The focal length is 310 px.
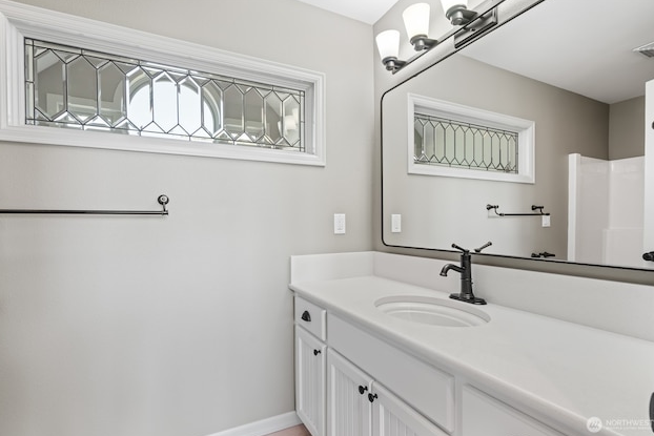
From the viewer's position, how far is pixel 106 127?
1461 millimetres

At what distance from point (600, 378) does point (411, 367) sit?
44cm

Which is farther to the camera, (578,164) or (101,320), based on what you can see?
(101,320)

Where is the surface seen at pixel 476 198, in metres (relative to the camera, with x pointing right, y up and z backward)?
(0.69, 0.09, -1.42)

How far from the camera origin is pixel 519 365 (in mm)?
740

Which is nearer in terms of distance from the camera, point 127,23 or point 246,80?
point 127,23

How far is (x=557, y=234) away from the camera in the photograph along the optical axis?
110cm

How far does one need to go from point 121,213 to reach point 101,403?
0.86m

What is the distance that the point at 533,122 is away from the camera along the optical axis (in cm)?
120

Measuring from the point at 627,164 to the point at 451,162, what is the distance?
0.70 m

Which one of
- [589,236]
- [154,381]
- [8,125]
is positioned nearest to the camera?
[589,236]

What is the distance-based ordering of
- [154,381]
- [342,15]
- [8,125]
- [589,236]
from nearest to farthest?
[589,236] < [8,125] < [154,381] < [342,15]

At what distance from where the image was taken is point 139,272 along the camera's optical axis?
1.47m

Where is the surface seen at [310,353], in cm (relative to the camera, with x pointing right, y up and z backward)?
(-8, -70, -159)

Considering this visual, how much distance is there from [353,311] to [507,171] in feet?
2.82

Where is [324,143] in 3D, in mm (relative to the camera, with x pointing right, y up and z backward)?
(-16, 452, -1878)

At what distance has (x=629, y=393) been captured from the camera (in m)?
0.62

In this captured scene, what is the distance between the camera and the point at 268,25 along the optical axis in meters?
1.75

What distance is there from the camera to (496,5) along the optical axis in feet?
4.12

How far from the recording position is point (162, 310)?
151 centimetres

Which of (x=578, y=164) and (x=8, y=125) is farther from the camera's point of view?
(x=8, y=125)

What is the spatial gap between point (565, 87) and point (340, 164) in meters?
1.15

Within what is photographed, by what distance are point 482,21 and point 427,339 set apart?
133 centimetres
